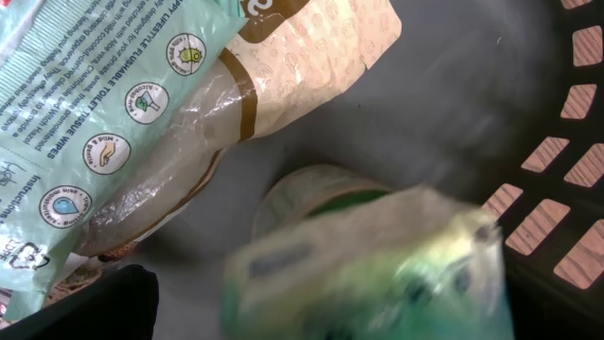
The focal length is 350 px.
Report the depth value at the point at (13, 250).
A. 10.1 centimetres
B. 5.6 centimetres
A
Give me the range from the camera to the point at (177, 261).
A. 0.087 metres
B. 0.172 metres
B
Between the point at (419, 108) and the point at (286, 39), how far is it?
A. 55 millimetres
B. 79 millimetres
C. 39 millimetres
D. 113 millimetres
B
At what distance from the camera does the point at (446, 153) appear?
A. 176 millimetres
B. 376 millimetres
A
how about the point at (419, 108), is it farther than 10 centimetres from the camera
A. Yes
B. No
A
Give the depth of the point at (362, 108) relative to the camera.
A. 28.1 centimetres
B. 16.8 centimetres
B
